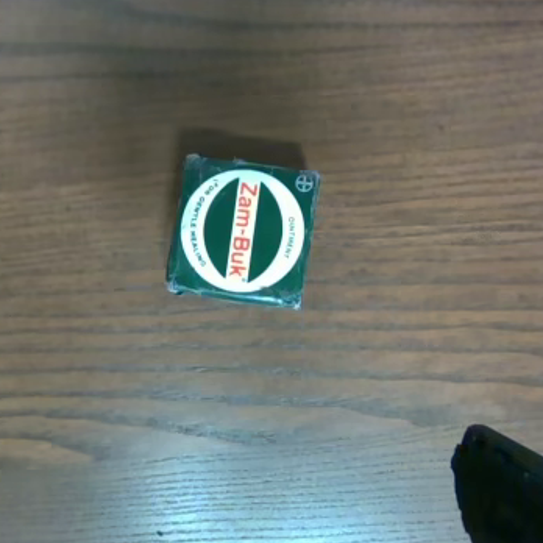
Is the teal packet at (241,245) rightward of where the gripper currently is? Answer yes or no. Yes
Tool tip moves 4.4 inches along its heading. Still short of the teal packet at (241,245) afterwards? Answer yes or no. Yes
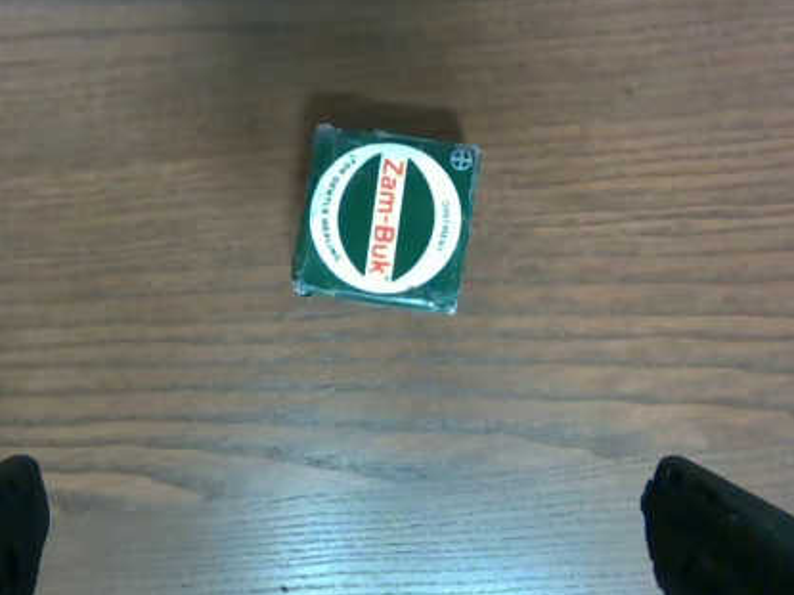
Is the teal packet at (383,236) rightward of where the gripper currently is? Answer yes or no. Yes
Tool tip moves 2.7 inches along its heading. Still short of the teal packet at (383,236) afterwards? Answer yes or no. Yes
